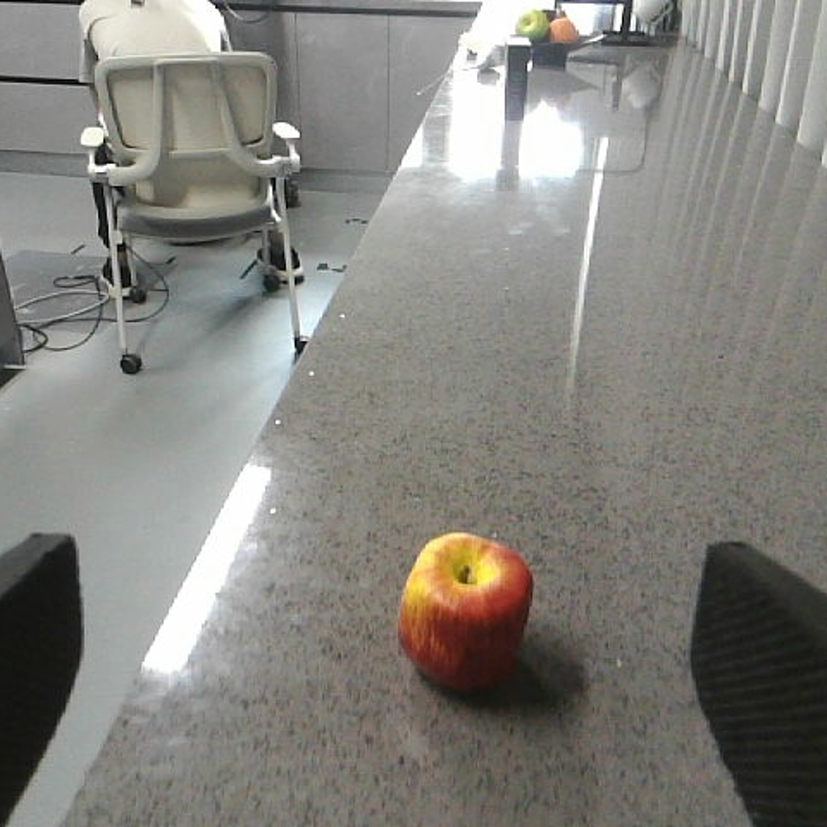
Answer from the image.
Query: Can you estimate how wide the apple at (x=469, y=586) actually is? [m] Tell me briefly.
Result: The apple at (x=469, y=586) is roughly 0.061 m across.
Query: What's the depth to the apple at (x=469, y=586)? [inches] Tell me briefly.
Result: The apple at (x=469, y=586) appears at a camera distance of 16.5 in.
